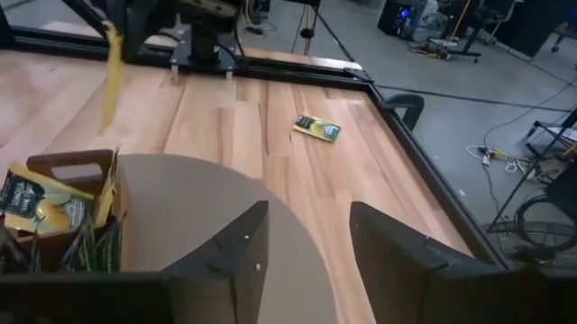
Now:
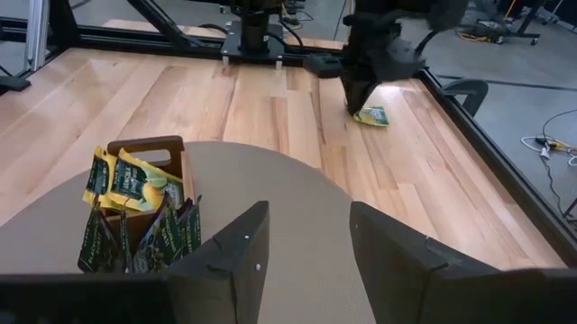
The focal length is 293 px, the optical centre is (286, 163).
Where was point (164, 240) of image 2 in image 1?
[80, 261]
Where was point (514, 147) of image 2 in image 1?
[460, 155]
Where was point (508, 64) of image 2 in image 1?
[455, 79]
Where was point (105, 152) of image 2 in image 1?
[25, 167]
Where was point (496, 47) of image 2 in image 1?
[444, 63]
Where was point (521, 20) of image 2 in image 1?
[466, 39]
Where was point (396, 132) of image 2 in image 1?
[338, 143]
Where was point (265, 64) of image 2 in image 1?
[216, 74]
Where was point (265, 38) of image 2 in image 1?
[216, 48]
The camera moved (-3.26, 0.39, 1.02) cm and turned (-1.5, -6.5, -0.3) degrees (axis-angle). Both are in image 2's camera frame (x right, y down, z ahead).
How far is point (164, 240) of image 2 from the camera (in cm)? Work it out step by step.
In image 1: (80, 261)
Lens distortion: small
With the camera's turn undone = (80, 261) rotated by (1.5, 6.5, 0.3) degrees = (127, 245)
Shift in x = 127 - 164 = -37 px
Pixels from centre = 127 - 286 = -159 px
Depth = (focal length × move right - pixels from centre × move ahead) / shift = (293 × (-3.26) - (-159) × 1.02) / (-37) = (-955.18 - (-162.18)) / (-37) = -793 / (-37) = 21.4 cm
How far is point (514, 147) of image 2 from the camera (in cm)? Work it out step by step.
In image 1: (460, 155)
Lens distortion: small
With the camera's turn undone = (460, 155) rotated by (1.5, 6.5, 0.3) degrees = (509, 147)
Shift in x = 509 - 514 = -5 px, too small to triangulate
Estimated depth ≈ 200.9 cm
